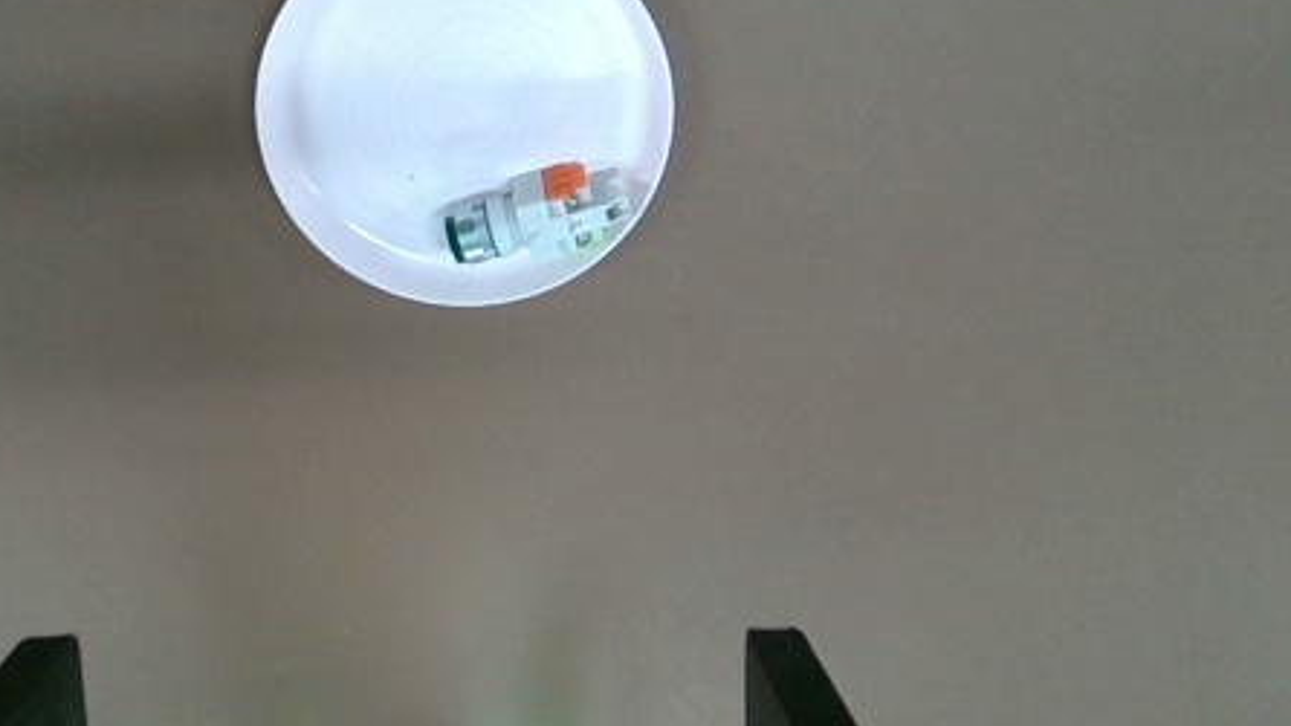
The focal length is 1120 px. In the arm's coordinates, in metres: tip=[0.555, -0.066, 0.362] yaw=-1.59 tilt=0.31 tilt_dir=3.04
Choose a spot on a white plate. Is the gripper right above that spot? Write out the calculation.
White plate: at (461, 50)
Where the gripper would land: (477, 36)
Error right in the image ≈ -0.008 m
Error up in the image ≈ -0.006 m
Image right, in the arm's axes = (cos(yaw), sin(yaw)) = (cos(-1.59), sin(-1.59)) = (-0.019, -1.000)
Image up, in the arm's axes = (-sin(yaw), cos(yaw)) = (1.000, -0.019)
Move = error right * image right + error up * image up = -0.008 * (-0.019, -1.000) + (-0.006) * (1.000, -0.019) = (-0.006, 0.008) m
Target = tip + move = (0.555, -0.066) + (-0.006, 0.008) = (0.549, -0.058) m
Length of the move = sqrt((-0.006)^2 + 0.008^2) = 0.010 m
Lined up (within 0.02 m)? 0.010 < 0.02, so yes
